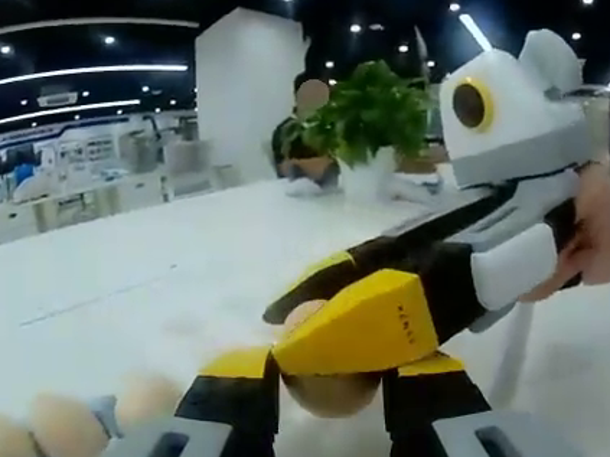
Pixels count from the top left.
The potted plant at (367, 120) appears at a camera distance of 24in.
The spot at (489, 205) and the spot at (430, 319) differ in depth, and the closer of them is the spot at (430, 319).
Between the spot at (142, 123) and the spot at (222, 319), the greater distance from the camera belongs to the spot at (142, 123).
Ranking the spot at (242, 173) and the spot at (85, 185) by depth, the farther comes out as the spot at (242, 173).
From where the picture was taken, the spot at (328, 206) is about 28in away.
